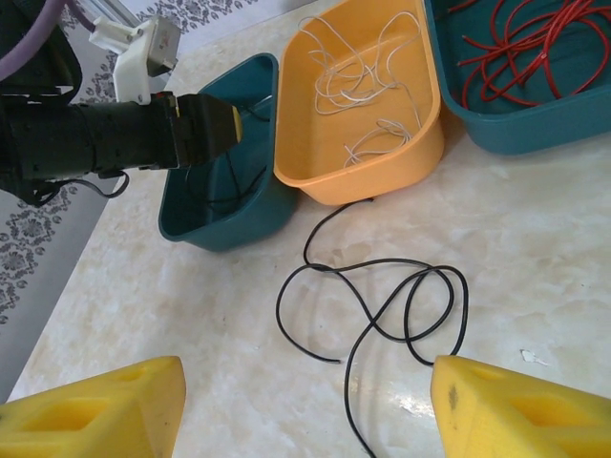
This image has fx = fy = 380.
nearer the camera, the point at (388, 404) or the point at (330, 312): the point at (388, 404)
est. distance the point at (413, 444) to the point at (104, 120): 32.7cm
the point at (413, 444) camera distance: 25.8cm
camera-to-point at (104, 120) distance: 28.4cm
